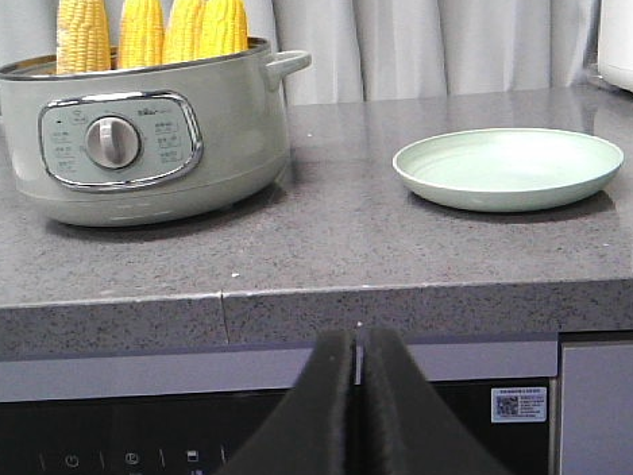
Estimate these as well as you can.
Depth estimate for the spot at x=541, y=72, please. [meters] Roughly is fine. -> 0.99
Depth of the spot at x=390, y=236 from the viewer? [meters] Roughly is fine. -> 0.52
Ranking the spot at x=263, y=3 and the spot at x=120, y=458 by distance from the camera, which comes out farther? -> spot at x=263, y=3
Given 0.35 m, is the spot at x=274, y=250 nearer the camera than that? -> no
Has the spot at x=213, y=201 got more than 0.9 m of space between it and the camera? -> no
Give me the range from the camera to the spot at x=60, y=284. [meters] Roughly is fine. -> 0.50
